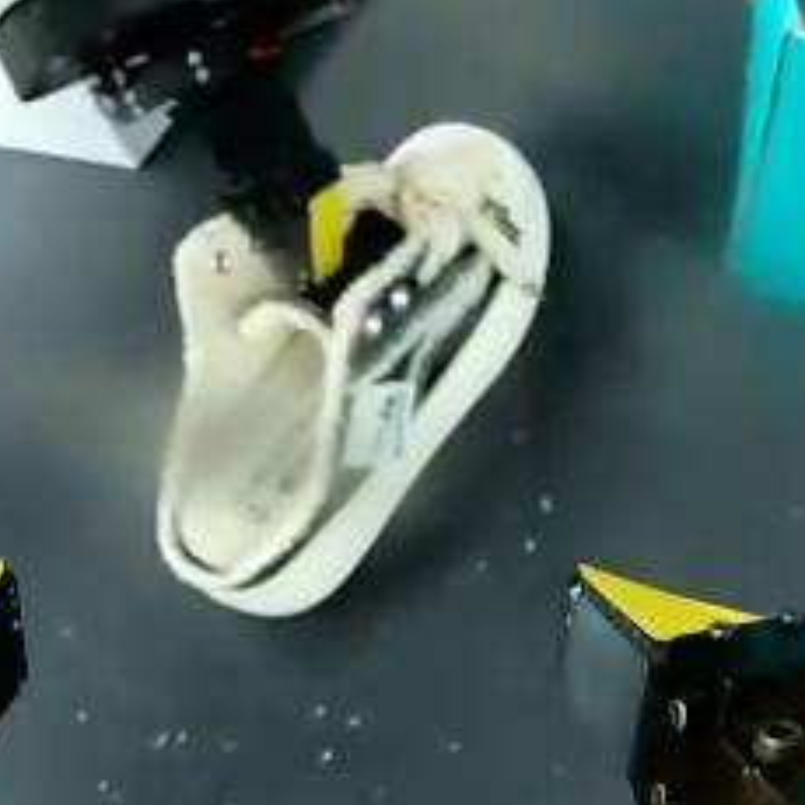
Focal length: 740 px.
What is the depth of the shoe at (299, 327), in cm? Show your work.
True span ≈ 13.8 cm
Opposite edges: (186, 243), (447, 438)
Span in pixels = √((447 - 186)² + (438 - 243)²) = 326 px
Distance = focal length × true span / span in pixels = 740 × 13.8 / 326 = 31.3 cm
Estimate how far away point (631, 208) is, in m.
0.363
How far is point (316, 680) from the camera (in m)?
0.285
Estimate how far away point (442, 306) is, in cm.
29.5
